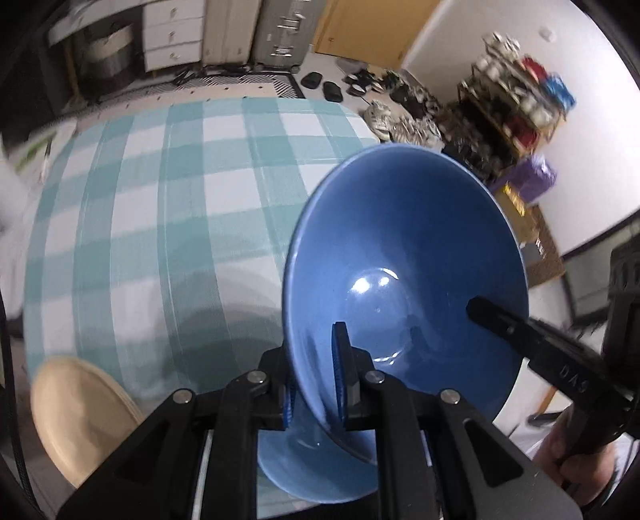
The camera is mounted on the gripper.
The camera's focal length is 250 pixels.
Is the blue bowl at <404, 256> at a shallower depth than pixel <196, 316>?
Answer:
yes
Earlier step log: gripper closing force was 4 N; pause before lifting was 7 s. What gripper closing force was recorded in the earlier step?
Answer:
The recorded gripper closing force was 4 N.
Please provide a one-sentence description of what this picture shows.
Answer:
A black gripper holds a blue bowl over a table with a checkered cloth, with another blue dish beneath it, a cream-coloured plate to the left, and shoes in the background.
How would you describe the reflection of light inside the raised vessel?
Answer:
Bright, glossy highlights
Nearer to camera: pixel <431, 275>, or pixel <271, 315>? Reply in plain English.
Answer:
In the depth comparison of pixel <431, 275> and pixel <271, 315>, the closer one is pixel <431, 275>.
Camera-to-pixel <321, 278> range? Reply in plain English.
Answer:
In this image, the depth of pixel <321, 278> is roughly 124 millimeters.
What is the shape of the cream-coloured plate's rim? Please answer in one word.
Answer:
Round
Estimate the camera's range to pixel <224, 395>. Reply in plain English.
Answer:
From where the picture was taken, pixel <224, 395> is about 66 millimeters away.
